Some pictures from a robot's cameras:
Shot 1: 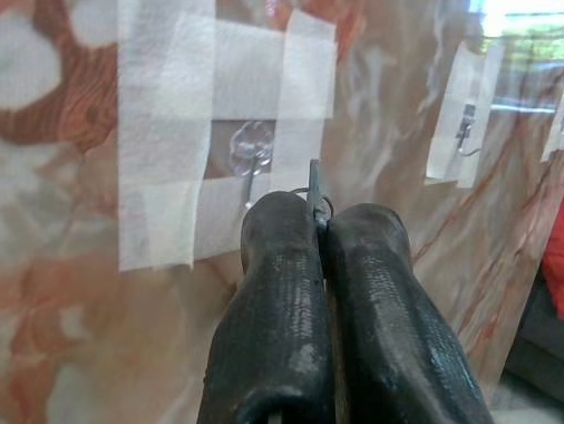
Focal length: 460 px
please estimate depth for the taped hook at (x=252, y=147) 18 centimeters
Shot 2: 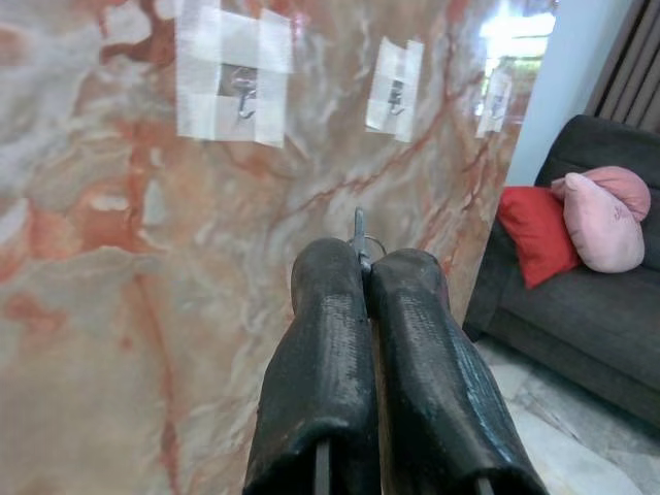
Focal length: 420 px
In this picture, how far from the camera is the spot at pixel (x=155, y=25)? 25 centimeters
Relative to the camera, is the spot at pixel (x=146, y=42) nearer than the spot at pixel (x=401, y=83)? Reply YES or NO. YES
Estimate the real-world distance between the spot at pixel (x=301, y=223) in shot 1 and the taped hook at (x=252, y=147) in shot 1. 9 centimeters
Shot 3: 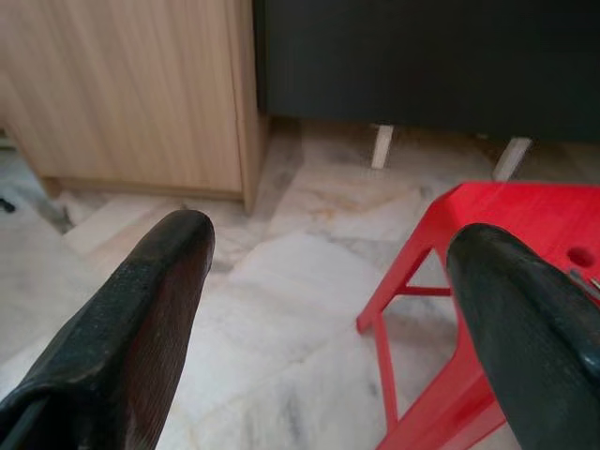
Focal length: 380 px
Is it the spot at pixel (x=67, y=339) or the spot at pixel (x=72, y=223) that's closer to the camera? The spot at pixel (x=67, y=339)
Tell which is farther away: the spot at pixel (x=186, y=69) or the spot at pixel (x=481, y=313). The spot at pixel (x=186, y=69)
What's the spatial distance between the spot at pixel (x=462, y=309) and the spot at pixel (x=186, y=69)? 79 centimeters
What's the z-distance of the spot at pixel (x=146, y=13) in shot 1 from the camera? 13 centimeters
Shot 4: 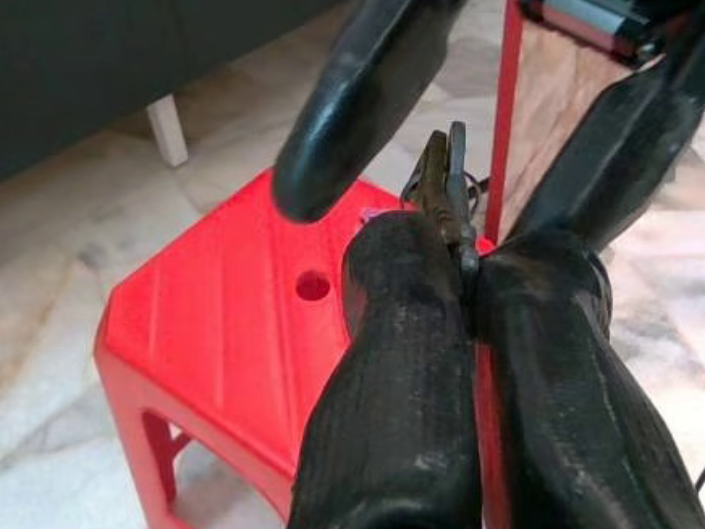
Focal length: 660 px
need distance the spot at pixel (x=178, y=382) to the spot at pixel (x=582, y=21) 42 centimeters
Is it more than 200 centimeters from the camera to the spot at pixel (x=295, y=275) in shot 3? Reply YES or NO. NO
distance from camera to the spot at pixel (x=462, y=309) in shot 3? 10 centimeters
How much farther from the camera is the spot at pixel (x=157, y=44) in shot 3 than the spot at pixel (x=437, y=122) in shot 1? 43 centimeters
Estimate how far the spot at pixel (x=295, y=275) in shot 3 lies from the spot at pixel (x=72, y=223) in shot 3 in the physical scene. 60 centimeters
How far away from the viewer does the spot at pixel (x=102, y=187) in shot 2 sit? 26 centimeters
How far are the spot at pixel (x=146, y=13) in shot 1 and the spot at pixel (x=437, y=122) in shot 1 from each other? 21 centimeters
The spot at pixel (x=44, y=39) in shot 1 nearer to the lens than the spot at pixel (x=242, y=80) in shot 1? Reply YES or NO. YES
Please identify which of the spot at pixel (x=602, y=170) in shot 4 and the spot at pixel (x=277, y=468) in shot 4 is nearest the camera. The spot at pixel (x=602, y=170) in shot 4
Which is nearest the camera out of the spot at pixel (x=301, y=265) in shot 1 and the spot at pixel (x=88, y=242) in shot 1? The spot at pixel (x=301, y=265) in shot 1
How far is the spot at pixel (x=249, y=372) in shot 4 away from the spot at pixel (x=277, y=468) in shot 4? 8 centimeters
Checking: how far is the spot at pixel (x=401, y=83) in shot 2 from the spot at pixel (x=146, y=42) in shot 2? 29 centimeters
